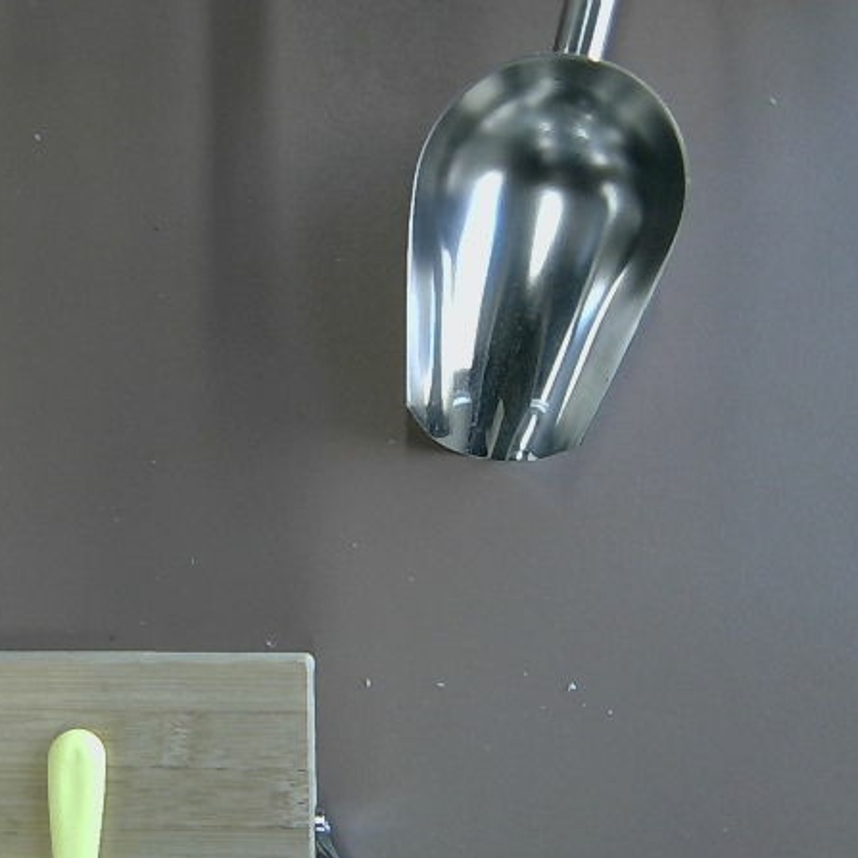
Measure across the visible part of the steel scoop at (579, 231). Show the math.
Physical size ≈ 9.4 cm
Edges: (410, 223), (675, 236)
Apparent size = √((675 − 410)² + (236 − 223)²) = 265 px
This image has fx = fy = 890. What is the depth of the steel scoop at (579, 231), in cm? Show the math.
Distance = focal length × physical size / apparent size = 890 × 9.4 / 265 = 31.6 cm
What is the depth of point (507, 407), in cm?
33.6
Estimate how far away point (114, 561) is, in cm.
36.5
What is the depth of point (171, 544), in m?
0.363
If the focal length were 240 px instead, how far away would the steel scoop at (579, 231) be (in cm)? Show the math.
Distance = focal length × physical size / apparent size = 240 × 9.4 / 265 = 8.5 cm
